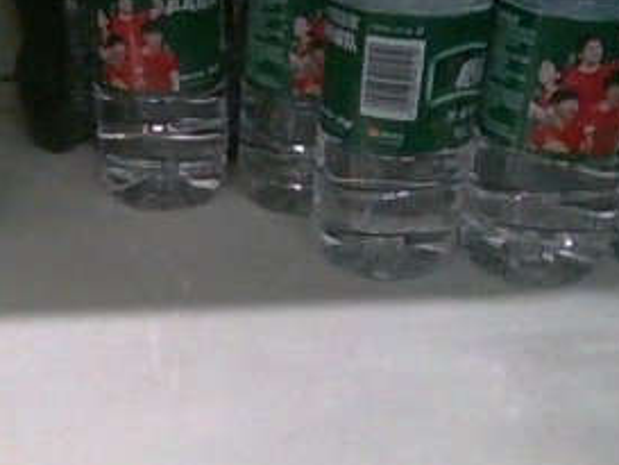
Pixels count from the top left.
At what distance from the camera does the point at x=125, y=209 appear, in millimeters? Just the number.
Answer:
443
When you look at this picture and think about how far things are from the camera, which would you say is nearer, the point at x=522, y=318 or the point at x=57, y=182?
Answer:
point at x=522, y=318
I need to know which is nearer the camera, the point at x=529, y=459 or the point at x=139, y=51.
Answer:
point at x=529, y=459
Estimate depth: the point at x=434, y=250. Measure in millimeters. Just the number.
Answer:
397
